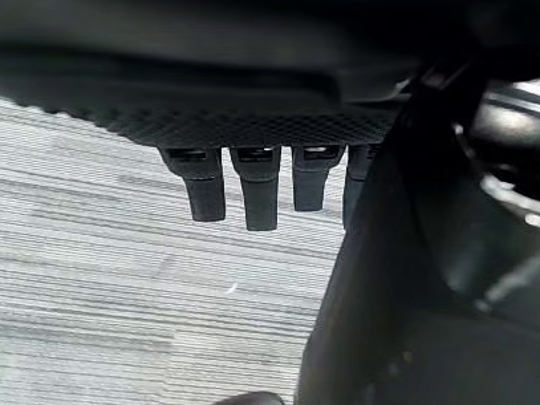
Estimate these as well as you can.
the surface at (210,214) distance from lens (inches) ... 6.6
farther target (the surface at (386,112), the surface at (186,275)) ... surface at (186,275)
the surface at (96,178) distance from viewpoint (inches) ... 23.7
the surface at (214,344) z-depth (inches) ... 22.5
